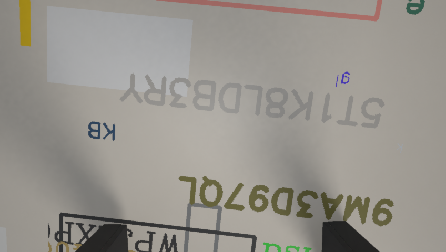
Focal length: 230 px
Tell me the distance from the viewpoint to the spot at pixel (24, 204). ~0.098 metres.
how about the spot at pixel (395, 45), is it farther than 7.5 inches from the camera No.
